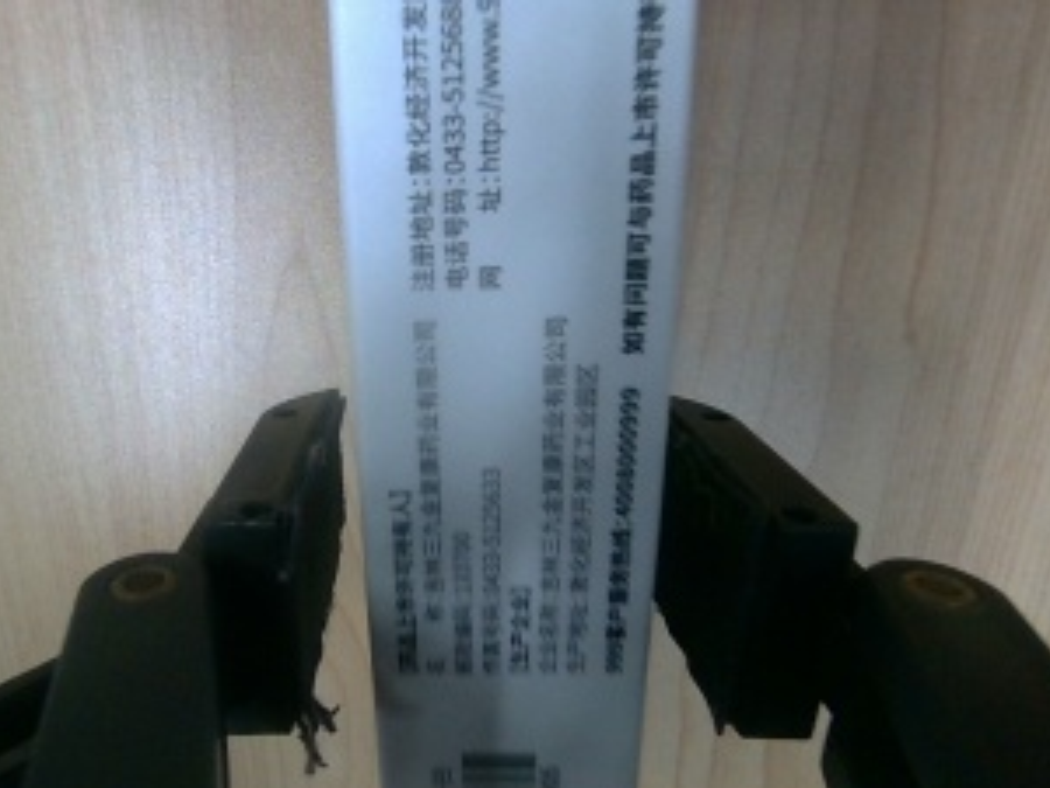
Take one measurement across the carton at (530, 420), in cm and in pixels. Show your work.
True size ~ 2.7 cm
Edge pixels: (355, 420), (666, 420)
Size in the image = 666 - 355 = 311 px
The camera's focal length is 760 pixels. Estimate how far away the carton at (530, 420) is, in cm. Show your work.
Depth = focal length * true size / size in the image = 760 * 2.7 / 311 = 6.6 cm
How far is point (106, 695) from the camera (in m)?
0.056
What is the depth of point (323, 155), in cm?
15.0
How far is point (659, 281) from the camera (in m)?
0.061
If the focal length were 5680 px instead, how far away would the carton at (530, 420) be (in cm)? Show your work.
Depth = focal length * true size / size in the image = 5680 * 2.7 / 311 = 49.3 cm
